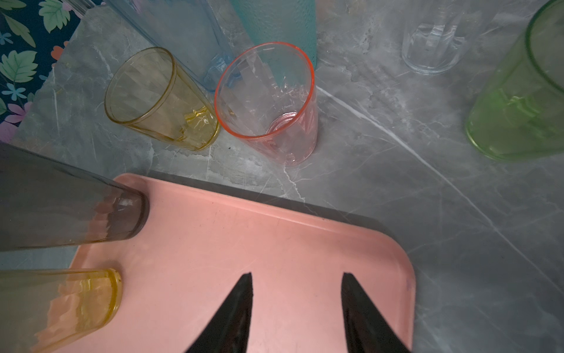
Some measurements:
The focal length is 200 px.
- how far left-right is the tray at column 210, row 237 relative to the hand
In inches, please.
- 3.6 inches to the left
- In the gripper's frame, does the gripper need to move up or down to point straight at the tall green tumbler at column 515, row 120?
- up
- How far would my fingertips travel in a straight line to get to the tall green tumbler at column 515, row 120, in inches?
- about 7.0 inches
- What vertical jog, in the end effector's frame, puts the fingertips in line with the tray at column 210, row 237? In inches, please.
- 3.0 inches down
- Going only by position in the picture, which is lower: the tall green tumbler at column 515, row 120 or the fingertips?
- the fingertips
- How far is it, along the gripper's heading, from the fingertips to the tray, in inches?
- about 4.3 inches
